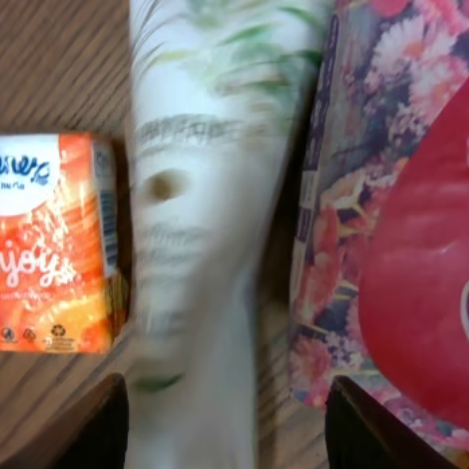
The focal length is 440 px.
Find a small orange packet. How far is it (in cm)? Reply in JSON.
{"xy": [30, 182], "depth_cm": 13.7}
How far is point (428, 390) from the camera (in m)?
0.098
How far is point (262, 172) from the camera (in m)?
0.133
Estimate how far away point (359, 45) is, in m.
0.101
